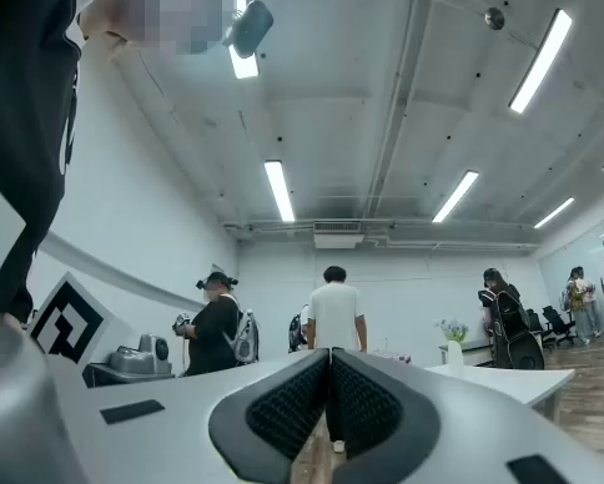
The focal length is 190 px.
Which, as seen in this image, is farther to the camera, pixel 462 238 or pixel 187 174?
pixel 462 238

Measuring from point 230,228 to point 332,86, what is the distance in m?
3.012

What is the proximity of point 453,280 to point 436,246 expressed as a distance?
966 millimetres

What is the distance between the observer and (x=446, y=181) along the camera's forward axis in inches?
114.59

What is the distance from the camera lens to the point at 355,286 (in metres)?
3.657

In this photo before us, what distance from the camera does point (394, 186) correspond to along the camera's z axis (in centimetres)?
322.6

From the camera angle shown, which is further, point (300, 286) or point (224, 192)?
point (300, 286)

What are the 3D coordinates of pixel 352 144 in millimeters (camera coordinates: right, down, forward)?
(670, -1389, 2438)

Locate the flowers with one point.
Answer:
(452, 332)

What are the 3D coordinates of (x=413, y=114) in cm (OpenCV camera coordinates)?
(142.3, -176.4, 200.7)

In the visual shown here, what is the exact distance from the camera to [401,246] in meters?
3.498

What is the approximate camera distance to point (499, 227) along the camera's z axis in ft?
11.468

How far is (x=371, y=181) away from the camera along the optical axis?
2.925 m

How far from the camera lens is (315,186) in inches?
125.88

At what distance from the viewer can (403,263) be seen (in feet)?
12.186

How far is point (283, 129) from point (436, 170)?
8.626 feet

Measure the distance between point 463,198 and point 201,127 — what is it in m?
4.953

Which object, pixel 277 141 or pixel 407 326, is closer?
pixel 277 141
